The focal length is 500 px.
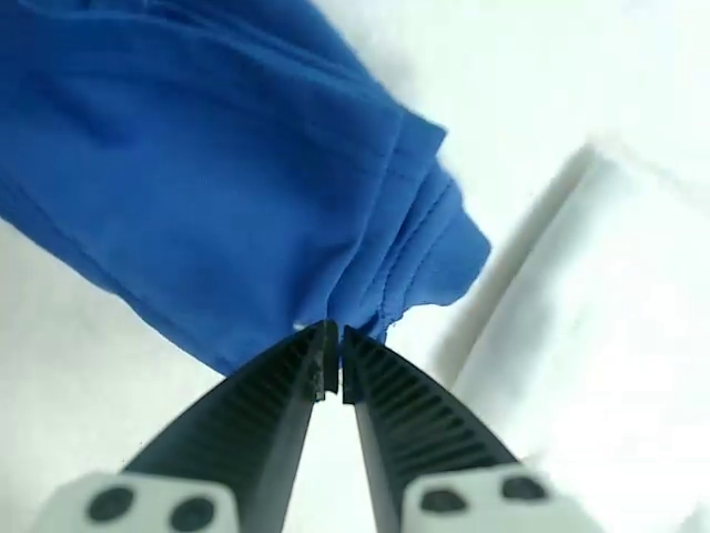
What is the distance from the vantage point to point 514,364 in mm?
174

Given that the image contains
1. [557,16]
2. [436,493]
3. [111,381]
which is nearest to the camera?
[436,493]

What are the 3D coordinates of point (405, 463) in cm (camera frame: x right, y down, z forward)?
(0.7, 3.3, 8.5)

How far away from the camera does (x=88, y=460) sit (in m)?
0.20

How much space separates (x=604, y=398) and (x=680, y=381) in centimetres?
3.4

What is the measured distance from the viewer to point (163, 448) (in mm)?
86

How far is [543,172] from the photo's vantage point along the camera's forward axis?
0.17 metres

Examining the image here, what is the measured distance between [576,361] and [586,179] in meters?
0.06

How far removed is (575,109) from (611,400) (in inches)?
4.04

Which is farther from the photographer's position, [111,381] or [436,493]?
[111,381]

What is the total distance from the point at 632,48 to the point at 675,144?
36 mm

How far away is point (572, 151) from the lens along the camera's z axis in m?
0.17

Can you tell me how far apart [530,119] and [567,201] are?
1.22 inches

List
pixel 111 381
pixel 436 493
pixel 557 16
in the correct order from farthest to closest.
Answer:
1. pixel 111 381
2. pixel 557 16
3. pixel 436 493

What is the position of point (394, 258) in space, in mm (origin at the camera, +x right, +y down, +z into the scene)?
(9, -3, 157)

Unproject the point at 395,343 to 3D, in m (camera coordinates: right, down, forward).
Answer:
(0.011, 0.029, 0.191)

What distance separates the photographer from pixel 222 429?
9.2cm

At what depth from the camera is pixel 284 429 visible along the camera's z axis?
9.4 centimetres

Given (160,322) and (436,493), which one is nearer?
(436,493)

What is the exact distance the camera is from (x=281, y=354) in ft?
0.38

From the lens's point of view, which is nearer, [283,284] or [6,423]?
[283,284]

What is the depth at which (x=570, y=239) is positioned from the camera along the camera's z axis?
6.65 inches
